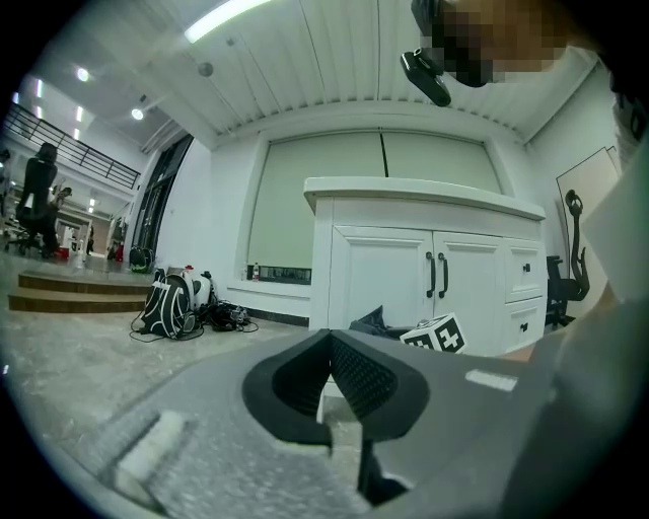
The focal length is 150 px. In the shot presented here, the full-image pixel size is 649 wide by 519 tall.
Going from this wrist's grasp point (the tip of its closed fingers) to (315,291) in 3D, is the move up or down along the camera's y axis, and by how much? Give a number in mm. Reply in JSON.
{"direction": "down", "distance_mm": 38}

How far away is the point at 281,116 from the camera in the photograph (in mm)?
1748

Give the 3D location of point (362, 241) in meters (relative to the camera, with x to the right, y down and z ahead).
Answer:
(0.096, -0.037, 0.394)

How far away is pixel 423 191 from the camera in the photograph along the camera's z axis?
35.9cm

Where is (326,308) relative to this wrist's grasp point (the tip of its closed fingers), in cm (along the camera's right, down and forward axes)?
(-0.8, 8.2, 26.8)

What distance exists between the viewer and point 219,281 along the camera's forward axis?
1.63m

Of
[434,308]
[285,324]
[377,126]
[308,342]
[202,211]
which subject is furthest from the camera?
[202,211]

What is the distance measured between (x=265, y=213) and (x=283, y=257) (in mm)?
647

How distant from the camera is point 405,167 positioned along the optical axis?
5.127 feet

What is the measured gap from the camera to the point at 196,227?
1837 millimetres

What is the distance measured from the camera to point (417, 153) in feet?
5.13

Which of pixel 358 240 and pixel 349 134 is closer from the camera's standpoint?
pixel 358 240

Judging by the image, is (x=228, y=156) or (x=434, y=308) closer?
(x=434, y=308)

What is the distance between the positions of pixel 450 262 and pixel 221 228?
7.241 feet

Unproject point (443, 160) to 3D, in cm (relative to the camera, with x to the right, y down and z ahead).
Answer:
(150.9, -122.6, 148.4)

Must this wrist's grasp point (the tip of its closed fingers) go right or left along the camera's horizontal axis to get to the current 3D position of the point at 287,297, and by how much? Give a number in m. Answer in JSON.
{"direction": "left", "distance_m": 0.389}

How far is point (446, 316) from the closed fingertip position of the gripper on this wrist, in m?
0.21

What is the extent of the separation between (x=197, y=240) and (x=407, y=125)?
3348 millimetres

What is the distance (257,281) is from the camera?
1.63m

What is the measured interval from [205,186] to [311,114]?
194.1cm

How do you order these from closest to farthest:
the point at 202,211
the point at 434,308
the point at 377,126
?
the point at 434,308 < the point at 377,126 < the point at 202,211

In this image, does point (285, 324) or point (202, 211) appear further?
point (202, 211)

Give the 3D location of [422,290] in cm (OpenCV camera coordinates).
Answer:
(25.1, 9.0, 35.6)

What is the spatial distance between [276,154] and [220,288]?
2.00 m

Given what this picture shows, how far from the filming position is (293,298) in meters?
1.45

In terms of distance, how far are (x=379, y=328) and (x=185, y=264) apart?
8.673 feet

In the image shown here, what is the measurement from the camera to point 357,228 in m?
0.40
